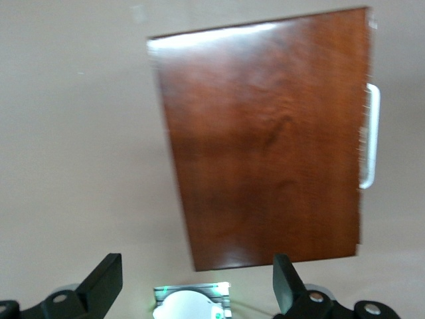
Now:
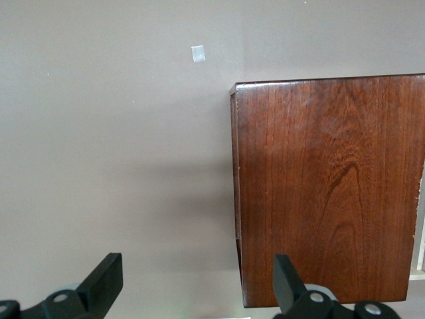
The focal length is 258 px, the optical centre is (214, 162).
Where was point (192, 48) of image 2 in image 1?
[132, 8]
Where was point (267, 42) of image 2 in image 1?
out of view
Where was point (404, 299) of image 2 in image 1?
[354, 254]
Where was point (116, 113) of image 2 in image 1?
[65, 87]
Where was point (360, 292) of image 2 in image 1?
[310, 250]
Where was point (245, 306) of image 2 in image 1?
[195, 270]
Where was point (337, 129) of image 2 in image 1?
[266, 80]
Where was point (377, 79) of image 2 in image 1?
[305, 19]
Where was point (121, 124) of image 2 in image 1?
[72, 98]
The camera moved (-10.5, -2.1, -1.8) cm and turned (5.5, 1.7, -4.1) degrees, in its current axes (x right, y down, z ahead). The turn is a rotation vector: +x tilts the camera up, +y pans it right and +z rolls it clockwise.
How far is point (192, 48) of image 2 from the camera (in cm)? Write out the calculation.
In image 1: (132, 8)
Lens distortion: small
Without the rotation = (132, 8) rotated by (-5.5, -1.7, 4.1) degrees = (138, 33)
Parallax in x = 138 - 192 = -54 px
Pixels from centre = 138 - 214 = -76 px
Depth = (focal length · move right - pixels from centre · move ahead) / parallax = (258 · (-10.5) - (-76) · (-1.8)) / (-54) = (-2709 - 136.8) / (-54) = -2845.8 / (-54) = 52.7 cm
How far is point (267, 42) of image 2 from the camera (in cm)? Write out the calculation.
In image 1: out of view, so can't triangulate
Depth ≈ 51.4 cm
